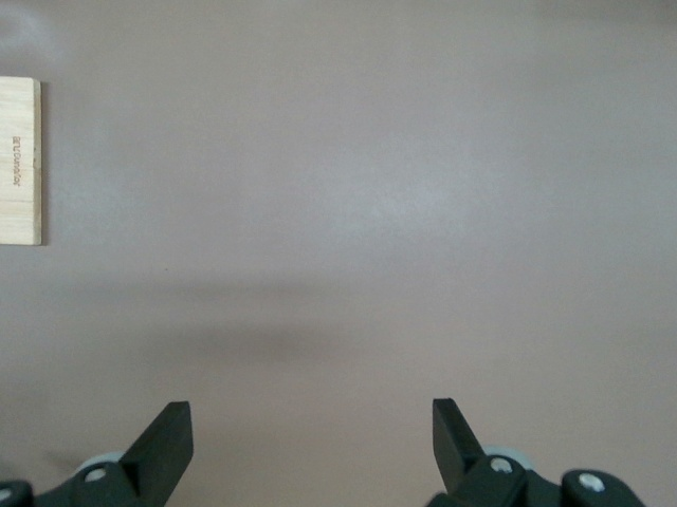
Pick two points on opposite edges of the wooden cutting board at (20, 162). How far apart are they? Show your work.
Real size ≈ 23.8 cm
Edges: (20, 77), (20, 244)
Apparent size = 244 − 77 = 167 px
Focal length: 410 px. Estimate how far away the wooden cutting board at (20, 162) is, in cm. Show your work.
Distance from the camera = focal length × real size / apparent size = 410 × 23.8 / 167 = 58.4 cm
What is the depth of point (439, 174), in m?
0.606
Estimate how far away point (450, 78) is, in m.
0.598
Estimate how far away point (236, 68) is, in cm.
59.4
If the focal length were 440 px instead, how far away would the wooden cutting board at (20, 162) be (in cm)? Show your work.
Distance from the camera = focal length × real size / apparent size = 440 × 23.8 / 167 = 62.7 cm
